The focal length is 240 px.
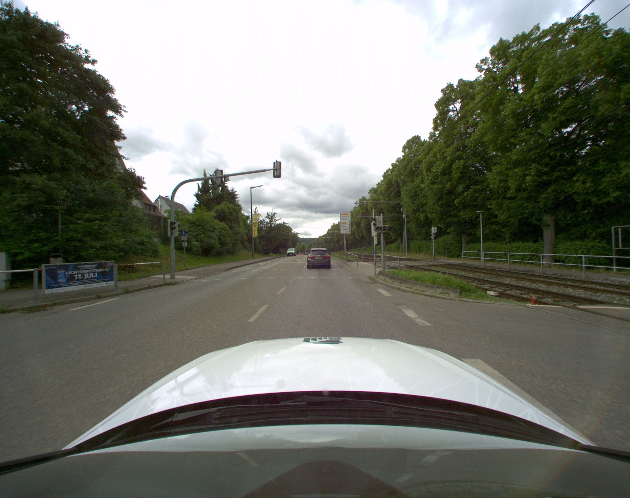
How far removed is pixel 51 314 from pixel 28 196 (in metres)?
6.03

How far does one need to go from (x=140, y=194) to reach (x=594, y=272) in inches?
960

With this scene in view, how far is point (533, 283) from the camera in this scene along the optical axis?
9798 millimetres

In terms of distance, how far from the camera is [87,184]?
1127 centimetres

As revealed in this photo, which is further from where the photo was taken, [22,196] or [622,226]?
[622,226]

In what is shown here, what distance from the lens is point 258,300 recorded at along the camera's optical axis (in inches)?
271

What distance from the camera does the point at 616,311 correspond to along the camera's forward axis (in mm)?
5178

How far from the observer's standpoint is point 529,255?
1568 centimetres

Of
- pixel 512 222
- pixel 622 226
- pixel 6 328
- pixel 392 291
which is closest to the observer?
pixel 6 328

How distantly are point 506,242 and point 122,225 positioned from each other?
26.7 meters

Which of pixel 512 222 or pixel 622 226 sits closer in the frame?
pixel 622 226

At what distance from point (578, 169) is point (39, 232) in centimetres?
2596

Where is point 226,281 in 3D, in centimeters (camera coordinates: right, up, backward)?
(-455, -163, -1157)

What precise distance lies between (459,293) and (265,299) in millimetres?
5914

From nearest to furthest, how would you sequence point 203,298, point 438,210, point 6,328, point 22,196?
1. point 6,328
2. point 203,298
3. point 22,196
4. point 438,210

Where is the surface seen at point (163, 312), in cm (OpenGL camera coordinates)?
(-395, -162, -599)

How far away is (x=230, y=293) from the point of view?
8095 mm

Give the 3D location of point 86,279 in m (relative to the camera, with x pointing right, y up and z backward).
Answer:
(-8.19, -1.09, -8.28)

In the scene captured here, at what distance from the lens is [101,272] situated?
867cm

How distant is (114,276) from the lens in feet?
29.7

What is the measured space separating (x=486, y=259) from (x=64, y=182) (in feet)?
86.9

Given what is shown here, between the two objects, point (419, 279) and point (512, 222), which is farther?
point (512, 222)

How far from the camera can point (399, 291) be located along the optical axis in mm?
8396
